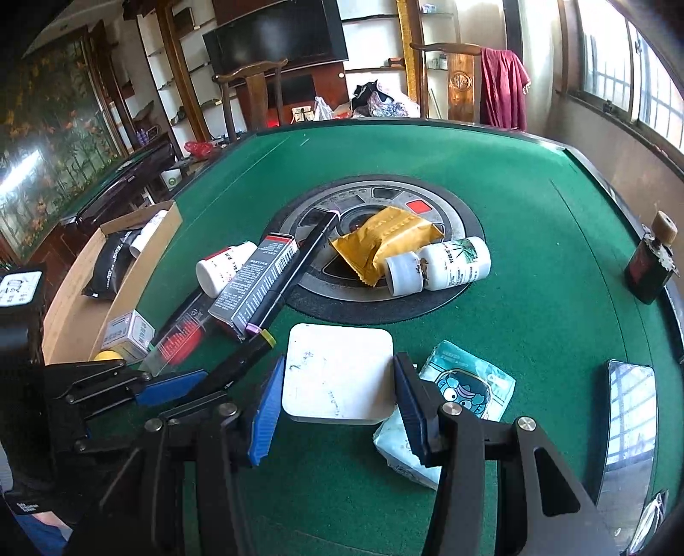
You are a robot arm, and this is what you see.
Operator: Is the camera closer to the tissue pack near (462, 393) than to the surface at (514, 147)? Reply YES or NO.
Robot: YES.
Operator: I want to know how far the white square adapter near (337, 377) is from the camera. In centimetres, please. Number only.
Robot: 11.1
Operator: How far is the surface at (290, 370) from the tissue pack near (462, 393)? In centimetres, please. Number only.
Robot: 9.3
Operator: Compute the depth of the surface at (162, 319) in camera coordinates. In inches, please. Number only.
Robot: 8.8
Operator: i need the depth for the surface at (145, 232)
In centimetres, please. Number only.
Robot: 28.3
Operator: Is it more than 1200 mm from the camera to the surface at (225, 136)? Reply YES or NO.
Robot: YES.
